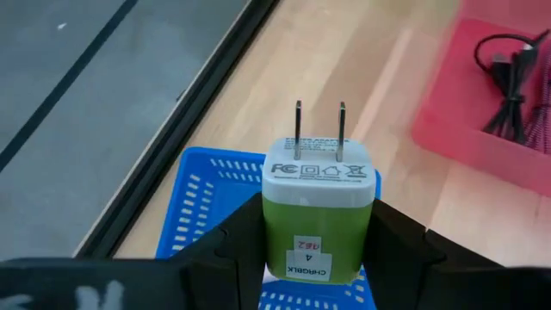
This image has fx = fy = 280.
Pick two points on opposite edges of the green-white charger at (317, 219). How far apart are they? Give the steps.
Actual size ~ 4.7 cm
Edges: (315, 283), (320, 137)
Size in pixels = sqrt((320 - 315)**2 + (283 - 137)**2) = 146 px
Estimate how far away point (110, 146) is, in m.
1.26
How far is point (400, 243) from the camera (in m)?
0.07
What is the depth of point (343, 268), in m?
0.09
